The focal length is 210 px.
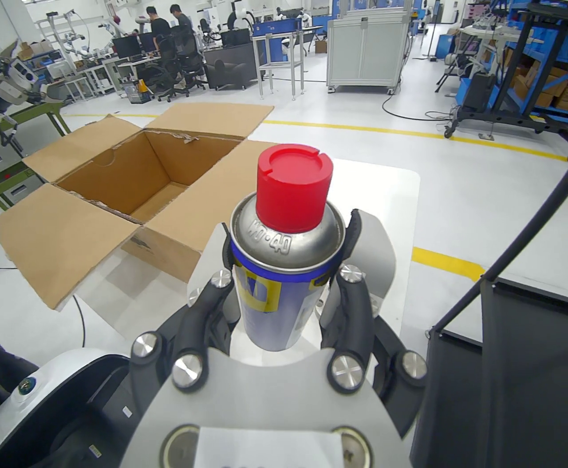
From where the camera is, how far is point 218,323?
3.25 inches

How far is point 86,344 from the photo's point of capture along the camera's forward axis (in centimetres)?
90.4

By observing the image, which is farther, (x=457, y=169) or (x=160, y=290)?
(x=457, y=169)

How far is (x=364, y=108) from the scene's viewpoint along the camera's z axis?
100.45 inches

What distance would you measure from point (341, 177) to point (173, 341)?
520 millimetres

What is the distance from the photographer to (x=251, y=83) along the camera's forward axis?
13.046 ft

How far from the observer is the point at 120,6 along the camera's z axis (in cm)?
432.1

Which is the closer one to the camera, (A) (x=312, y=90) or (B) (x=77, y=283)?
(B) (x=77, y=283)

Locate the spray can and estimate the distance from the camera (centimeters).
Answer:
(286, 252), 9.4 centimeters

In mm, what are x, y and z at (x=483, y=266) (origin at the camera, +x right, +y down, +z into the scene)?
(1006, 204, 957)

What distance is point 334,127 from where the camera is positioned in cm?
225.3

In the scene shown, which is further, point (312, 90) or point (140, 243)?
point (312, 90)

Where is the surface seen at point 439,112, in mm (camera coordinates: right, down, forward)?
(1835, -1268, 2248)

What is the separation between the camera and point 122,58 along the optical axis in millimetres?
3728

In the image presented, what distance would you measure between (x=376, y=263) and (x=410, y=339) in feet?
3.179

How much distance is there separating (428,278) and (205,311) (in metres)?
1.175

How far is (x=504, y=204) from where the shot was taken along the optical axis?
3.944 feet

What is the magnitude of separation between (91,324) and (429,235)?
1808 mm
